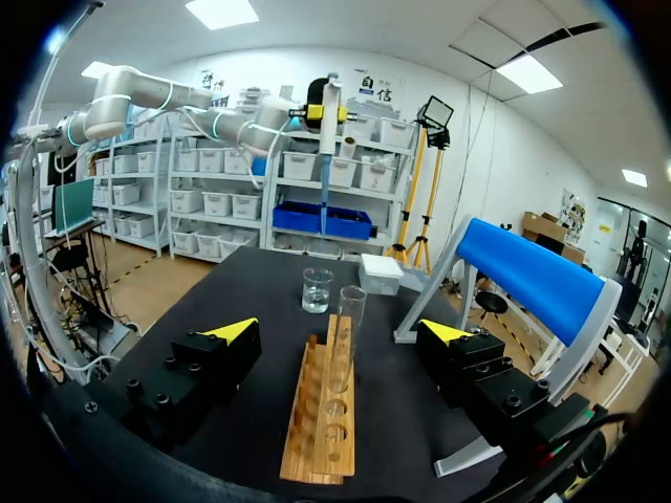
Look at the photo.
I need to know: is the tube seen at [348, 315] nearer the camera than the spot at pixel [261, 406] is?
yes
Give me the range from the camera to the spot at pixel [374, 106]. (in m) Digits only.
2.04
Distance of the spot at pixel [272, 79] from the lens in m? Digits only.
1.91
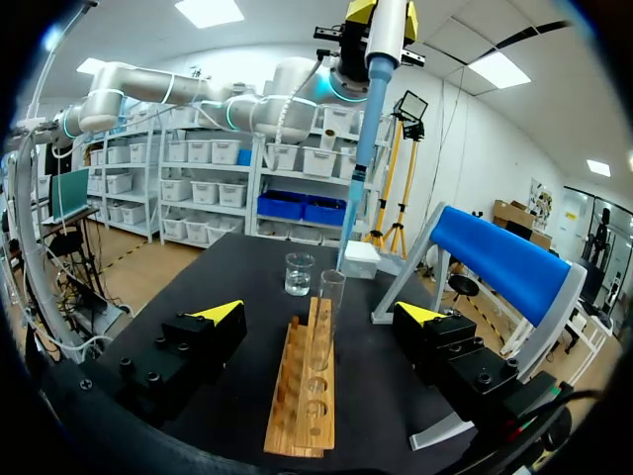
I need to know: is the pipette seen at [375, 99] nearer the camera than the test tube seen at [328, 298] is?
yes
Give me the range from the camera to the black bench seen at [179, 308]. (in m) Digits only.
0.33
Distance of the white tip box seen at [361, 259] from the lens in m? Digits only.
0.57
